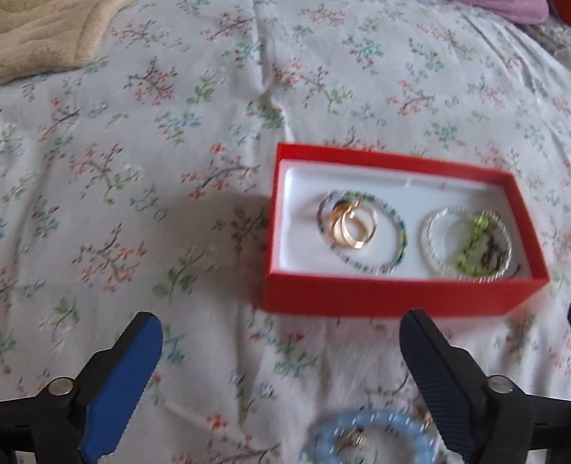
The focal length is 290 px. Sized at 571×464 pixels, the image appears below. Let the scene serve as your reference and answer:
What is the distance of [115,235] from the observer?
231 millimetres

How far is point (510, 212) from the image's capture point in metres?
0.217

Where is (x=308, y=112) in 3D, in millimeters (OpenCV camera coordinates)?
(21, -112, 309)

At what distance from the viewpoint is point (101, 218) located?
23.7cm

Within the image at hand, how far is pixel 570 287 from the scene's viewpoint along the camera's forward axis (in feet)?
0.718

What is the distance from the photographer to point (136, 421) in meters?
0.165

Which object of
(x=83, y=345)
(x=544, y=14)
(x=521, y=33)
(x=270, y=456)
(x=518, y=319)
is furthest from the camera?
(x=544, y=14)

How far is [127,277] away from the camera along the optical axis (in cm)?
21.3

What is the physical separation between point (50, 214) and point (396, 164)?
0.276 metres

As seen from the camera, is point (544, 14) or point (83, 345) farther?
point (544, 14)

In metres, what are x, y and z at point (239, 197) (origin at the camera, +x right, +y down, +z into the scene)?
(-0.034, -0.026, 0.253)

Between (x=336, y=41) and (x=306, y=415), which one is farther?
(x=336, y=41)

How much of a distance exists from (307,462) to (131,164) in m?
0.254

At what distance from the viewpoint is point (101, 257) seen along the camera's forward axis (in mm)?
220

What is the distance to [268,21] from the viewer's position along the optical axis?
0.333 meters

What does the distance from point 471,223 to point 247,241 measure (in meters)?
0.157

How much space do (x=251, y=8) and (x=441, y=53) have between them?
23.9 cm

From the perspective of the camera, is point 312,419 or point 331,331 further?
point 331,331

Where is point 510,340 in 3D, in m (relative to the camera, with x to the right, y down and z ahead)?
(0.164, 0.081, 0.204)

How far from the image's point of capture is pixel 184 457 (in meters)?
0.158

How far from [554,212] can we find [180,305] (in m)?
0.346

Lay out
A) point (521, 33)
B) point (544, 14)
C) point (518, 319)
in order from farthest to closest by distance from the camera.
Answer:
point (544, 14)
point (521, 33)
point (518, 319)

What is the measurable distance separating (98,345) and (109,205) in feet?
0.360
